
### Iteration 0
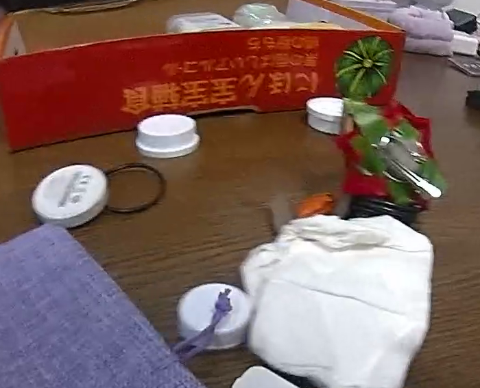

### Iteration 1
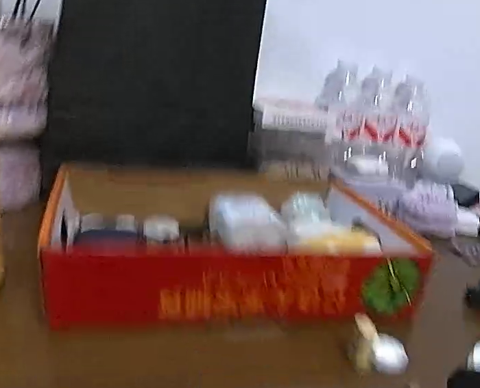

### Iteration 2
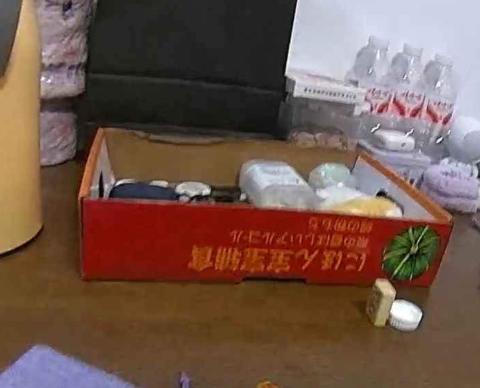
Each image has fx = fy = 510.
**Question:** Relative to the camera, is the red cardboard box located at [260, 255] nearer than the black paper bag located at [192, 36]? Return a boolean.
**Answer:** True

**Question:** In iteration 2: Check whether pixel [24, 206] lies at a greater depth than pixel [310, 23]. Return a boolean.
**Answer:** False

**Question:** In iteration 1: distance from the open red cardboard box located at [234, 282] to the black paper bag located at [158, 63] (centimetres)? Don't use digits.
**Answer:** Thirty-three centimetres.

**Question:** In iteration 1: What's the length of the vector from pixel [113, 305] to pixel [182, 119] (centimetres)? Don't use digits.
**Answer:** Thirty-two centimetres.

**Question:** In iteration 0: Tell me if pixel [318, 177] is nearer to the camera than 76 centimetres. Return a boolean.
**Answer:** True

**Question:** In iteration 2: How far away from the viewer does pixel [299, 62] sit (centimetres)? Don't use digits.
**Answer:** Seventy-seven centimetres.

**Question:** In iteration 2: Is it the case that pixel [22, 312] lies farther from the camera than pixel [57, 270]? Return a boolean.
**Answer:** False

